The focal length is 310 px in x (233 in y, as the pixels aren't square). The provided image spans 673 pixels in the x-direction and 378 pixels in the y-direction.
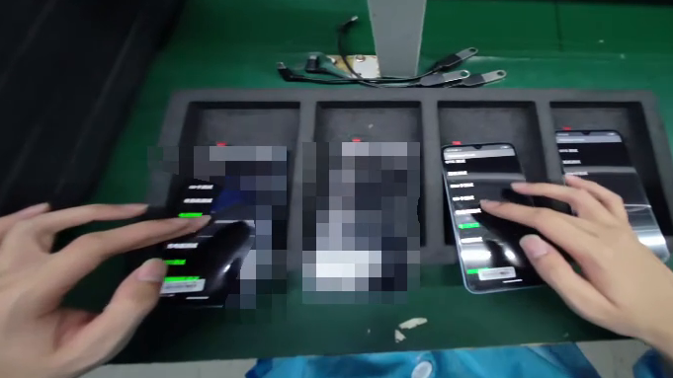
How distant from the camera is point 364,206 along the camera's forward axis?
0.975 feet

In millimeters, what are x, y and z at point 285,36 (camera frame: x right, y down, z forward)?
(-65, -248, 377)

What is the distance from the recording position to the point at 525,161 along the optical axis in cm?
27.3

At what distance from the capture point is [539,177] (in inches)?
10.51

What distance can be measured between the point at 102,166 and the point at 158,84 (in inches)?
4.55

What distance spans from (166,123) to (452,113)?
0.274 metres

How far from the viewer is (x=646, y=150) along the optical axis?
0.808 feet

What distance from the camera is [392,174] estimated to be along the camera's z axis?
29.0cm

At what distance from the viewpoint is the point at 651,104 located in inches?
9.20

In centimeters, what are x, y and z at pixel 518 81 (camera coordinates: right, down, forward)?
(20.2, -16.2, 29.3)

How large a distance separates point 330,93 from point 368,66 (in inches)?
2.91

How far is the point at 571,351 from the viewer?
0.358m

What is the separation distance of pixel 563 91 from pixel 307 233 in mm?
314

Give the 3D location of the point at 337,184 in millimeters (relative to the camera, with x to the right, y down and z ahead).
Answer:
(2, -6, 291)

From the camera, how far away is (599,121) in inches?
10.33

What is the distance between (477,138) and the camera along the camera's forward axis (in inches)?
11.39
